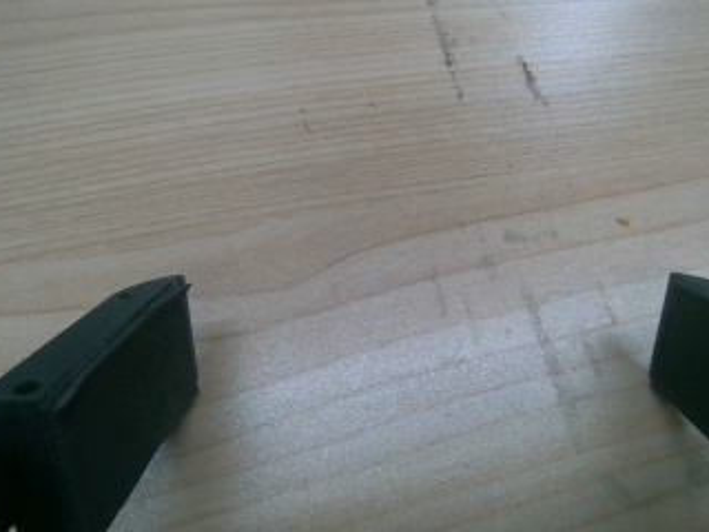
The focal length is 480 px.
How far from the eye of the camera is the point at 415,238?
112mm

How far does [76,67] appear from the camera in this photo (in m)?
0.142

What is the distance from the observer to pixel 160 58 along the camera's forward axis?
5.60 inches

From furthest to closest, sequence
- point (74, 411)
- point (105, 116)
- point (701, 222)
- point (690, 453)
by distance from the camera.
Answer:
point (105, 116)
point (701, 222)
point (690, 453)
point (74, 411)

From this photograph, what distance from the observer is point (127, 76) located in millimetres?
140

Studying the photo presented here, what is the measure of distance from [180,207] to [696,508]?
12.4 cm

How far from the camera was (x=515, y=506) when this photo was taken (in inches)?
3.37

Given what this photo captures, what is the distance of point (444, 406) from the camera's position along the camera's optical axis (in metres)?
0.094

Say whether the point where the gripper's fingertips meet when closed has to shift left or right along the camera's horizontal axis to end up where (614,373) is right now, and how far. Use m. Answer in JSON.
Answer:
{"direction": "right", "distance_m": 0.039}

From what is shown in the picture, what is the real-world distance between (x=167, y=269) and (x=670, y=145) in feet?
0.424

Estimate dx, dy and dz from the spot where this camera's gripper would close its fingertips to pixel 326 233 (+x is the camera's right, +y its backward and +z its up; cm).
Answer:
(-2.0, 0.0, 1.5)

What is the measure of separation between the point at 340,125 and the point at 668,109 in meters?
0.089

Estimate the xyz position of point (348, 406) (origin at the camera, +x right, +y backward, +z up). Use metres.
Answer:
(-0.001, -0.095, -0.028)

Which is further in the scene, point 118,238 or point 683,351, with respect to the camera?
point 118,238

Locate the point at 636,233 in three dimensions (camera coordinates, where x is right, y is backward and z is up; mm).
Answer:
(66, -110, 8)

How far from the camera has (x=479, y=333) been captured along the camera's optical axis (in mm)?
100

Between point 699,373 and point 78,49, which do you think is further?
point 78,49

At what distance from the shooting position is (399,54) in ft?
0.457

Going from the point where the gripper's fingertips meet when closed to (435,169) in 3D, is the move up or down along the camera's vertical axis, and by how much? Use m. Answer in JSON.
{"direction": "up", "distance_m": 0.032}

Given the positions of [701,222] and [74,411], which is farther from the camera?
[701,222]

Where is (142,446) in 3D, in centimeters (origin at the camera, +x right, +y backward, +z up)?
(-3.1, -7.2, -2.7)

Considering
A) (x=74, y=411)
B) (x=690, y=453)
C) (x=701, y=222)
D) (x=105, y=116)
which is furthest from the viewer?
(x=105, y=116)

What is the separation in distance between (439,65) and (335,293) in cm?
7.6

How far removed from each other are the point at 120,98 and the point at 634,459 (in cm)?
15.2

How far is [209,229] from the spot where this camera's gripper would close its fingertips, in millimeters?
51

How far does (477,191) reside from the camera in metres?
0.117

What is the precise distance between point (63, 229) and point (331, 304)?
0.068 meters
